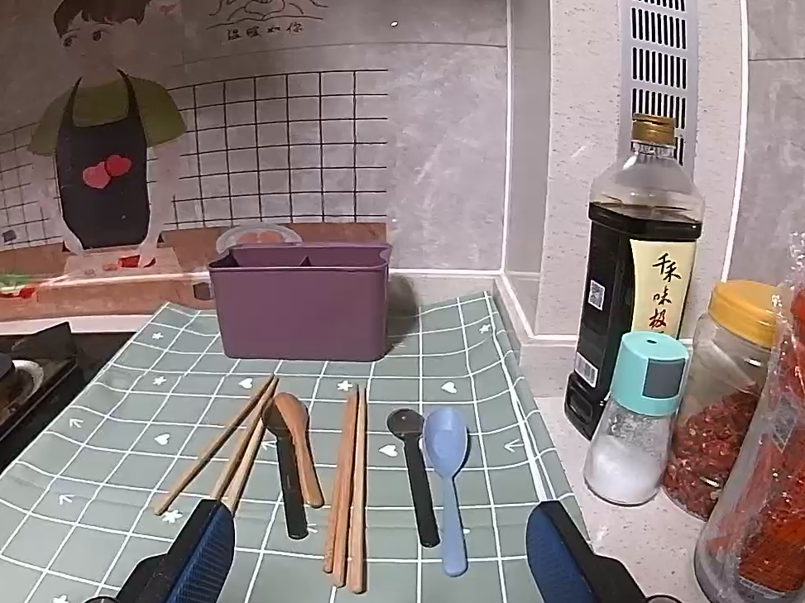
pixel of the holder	(300, 313)
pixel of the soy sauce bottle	(635, 284)
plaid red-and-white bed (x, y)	Not in frame.
